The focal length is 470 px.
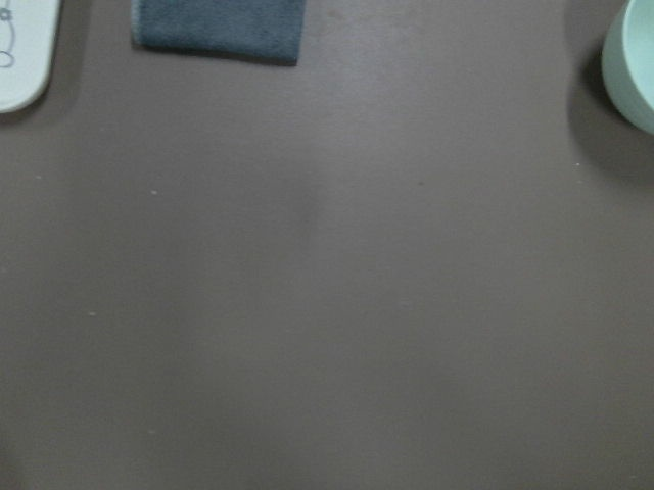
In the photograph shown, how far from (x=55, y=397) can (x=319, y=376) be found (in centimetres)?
18.3

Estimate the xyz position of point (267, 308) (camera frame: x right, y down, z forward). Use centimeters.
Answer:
(-4.5, 4.8, 34.6)

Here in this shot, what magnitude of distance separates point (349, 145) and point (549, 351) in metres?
0.224

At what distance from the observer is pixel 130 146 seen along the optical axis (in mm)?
342

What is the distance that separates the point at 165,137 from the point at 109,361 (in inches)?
6.49

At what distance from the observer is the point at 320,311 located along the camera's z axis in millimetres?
350

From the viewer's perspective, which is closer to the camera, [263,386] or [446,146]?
[263,386]

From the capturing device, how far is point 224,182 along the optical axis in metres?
0.348

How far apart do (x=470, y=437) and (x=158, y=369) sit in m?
0.236

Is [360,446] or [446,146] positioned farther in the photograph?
[446,146]

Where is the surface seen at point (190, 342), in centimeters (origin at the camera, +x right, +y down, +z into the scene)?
(-9.8, 7.1, 33.8)

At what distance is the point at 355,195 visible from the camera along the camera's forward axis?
36.0 cm

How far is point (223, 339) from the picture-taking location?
34.1 cm

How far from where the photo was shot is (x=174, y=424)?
0.333 metres

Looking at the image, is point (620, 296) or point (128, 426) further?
point (620, 296)

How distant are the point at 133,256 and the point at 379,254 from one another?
0.179 m

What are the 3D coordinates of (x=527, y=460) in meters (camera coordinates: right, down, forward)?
(0.153, 0.167, 0.361)

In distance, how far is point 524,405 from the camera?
1.193 ft

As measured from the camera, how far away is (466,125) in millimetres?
374

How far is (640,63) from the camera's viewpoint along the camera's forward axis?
387 mm

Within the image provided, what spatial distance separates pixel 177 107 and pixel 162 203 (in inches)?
2.84
